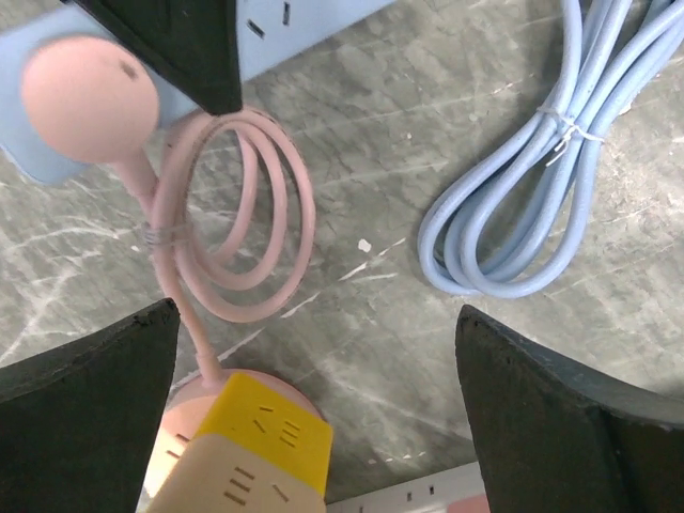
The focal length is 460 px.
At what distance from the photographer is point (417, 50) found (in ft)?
0.744

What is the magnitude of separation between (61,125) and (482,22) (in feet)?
0.620

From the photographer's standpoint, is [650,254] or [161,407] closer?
[161,407]

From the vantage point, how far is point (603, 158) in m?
0.227

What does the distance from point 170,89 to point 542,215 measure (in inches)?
6.54

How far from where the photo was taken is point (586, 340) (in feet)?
0.799

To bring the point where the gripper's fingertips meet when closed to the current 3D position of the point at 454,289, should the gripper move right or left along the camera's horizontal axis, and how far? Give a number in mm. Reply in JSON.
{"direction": "right", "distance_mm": 63}

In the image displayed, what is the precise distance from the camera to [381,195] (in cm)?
24.1

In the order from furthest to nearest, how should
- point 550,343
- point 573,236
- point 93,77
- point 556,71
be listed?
point 550,343
point 556,71
point 573,236
point 93,77

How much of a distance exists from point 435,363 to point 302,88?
16.3 centimetres

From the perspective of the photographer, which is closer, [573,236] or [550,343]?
[573,236]

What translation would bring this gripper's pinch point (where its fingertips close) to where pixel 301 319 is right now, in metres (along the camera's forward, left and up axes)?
(0.109, 0.015, -0.017)

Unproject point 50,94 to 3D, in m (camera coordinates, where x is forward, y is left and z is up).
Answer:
(0.125, 0.080, 0.045)

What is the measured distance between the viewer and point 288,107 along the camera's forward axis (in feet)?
0.782

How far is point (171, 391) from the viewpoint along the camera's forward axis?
274mm

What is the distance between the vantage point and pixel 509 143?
0.702 feet

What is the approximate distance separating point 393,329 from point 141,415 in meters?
0.157

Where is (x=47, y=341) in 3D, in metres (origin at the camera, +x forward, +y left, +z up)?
(0.279, 0.181, -0.052)

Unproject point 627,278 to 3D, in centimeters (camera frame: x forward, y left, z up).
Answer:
(23.6, -14.6, -1.1)

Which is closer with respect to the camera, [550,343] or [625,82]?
[625,82]

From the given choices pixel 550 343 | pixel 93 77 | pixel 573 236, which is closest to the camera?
pixel 93 77

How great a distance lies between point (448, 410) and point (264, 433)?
112 millimetres

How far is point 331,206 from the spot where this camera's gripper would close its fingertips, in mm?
106

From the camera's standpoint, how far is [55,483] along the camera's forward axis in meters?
0.083

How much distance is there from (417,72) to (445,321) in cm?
12.9

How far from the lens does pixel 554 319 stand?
243 mm

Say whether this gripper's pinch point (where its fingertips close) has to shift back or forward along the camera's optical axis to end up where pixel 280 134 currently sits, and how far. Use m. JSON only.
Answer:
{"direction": "forward", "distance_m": 0.075}
